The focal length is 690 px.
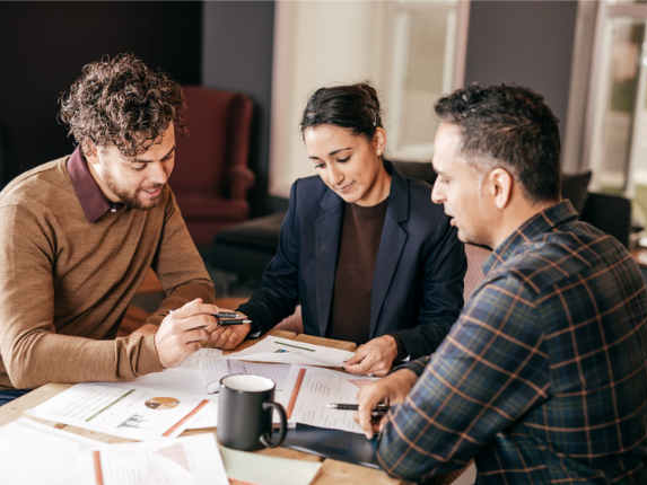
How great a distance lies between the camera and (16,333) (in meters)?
1.44

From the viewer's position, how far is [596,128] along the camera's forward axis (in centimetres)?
442

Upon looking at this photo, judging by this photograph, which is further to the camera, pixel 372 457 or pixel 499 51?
pixel 499 51

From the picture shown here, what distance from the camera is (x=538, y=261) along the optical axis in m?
1.12

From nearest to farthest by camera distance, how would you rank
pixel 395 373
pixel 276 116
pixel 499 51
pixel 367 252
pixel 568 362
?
pixel 568 362 < pixel 395 373 < pixel 367 252 < pixel 499 51 < pixel 276 116

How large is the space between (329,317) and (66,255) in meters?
0.76

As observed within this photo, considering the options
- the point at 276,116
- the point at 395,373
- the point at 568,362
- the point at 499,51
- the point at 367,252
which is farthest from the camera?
the point at 276,116

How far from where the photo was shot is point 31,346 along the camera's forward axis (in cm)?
142

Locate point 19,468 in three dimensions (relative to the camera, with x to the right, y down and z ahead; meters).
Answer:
(-0.48, 0.36, 1.10)

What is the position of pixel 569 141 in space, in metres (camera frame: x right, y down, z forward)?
(1.53, -0.63, 4.31)

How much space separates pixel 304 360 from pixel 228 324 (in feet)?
0.65

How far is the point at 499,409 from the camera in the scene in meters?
1.10

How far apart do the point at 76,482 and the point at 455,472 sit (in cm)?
93

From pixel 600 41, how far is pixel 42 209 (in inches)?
146

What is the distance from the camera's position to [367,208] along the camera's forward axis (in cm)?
202

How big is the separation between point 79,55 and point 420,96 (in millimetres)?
2618

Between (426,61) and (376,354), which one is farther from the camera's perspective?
(426,61)

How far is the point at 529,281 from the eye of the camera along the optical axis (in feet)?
3.53

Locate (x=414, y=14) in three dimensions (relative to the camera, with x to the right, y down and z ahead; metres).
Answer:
(0.64, -1.61, 4.87)

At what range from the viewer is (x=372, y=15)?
501cm

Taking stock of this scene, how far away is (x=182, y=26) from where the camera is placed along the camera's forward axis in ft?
19.6

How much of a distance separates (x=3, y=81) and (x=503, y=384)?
4.80 metres

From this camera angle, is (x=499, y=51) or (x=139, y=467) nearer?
(x=139, y=467)
